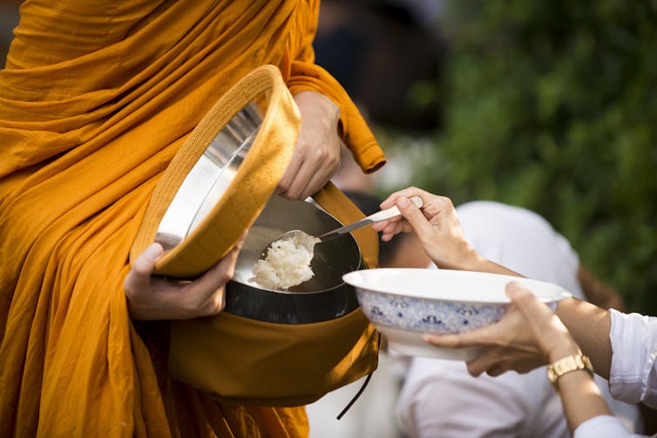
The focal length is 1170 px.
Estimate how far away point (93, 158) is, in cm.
139.9
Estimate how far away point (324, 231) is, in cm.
143.0
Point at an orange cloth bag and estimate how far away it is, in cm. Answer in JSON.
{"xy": [279, 347], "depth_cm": 129.3}
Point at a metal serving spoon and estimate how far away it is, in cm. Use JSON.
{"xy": [339, 231], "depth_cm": 139.2}
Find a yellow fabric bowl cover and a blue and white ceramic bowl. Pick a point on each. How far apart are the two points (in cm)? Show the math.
Yellow fabric bowl cover: pixel (243, 182), depth ~ 117.5 cm
Blue and white ceramic bowl: pixel (436, 305), depth ~ 124.6 cm
Gap across the image ~ 23.8 cm
Depth gap = 124.6 - 117.5 = 7.1 cm
Straight-line distance = sqrt(gap across the image**2 + depth gap**2) = sqrt(23.8**2 + 7.1**2) = 24.8 cm
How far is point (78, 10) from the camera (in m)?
1.372
